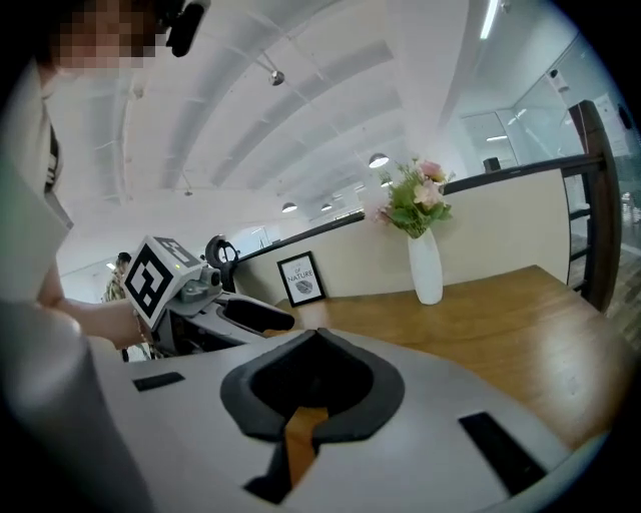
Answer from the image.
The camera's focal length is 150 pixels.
distance from camera to the surface at (200, 282) (m):
0.15
viewer distance to the surface at (363, 174) (m):
5.20
the surface at (437, 243) observed depth (m):
0.37
the surface at (437, 243) / the surface at (363, 174) distance (m):
5.81
less depth (the surface at (322, 147) vs the surface at (364, 173)):
surface at (322, 147)
